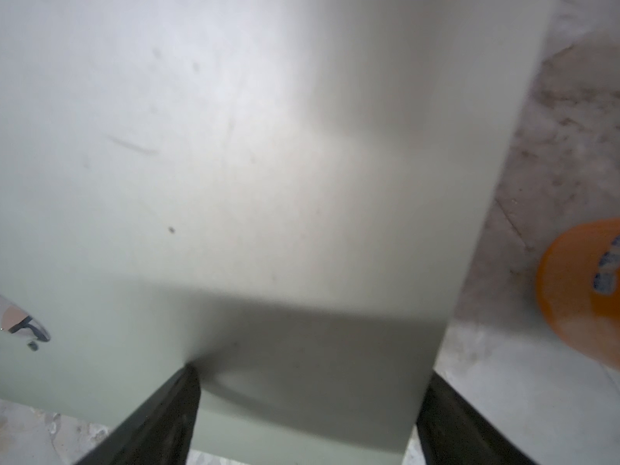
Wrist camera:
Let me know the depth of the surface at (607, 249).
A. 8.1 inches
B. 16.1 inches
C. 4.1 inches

C.

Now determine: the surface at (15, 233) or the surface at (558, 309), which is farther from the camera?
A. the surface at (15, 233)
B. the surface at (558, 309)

B.

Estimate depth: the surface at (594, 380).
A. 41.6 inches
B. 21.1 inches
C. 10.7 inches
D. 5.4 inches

D.

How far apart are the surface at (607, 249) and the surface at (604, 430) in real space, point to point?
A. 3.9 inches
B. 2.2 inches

A.

